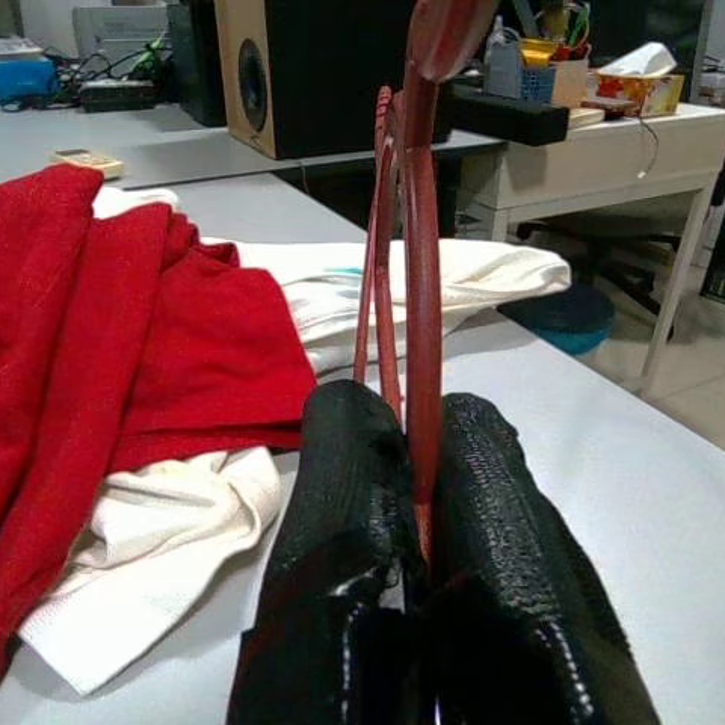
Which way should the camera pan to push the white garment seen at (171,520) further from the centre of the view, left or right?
Right.
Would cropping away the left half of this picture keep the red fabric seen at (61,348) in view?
No.
